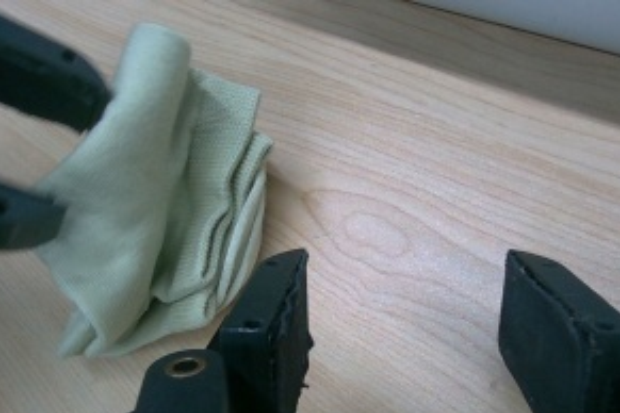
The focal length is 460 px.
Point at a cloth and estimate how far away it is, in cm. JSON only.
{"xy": [158, 184], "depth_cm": 13.3}
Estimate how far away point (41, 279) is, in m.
0.188
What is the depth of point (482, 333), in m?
0.130
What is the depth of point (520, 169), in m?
0.146
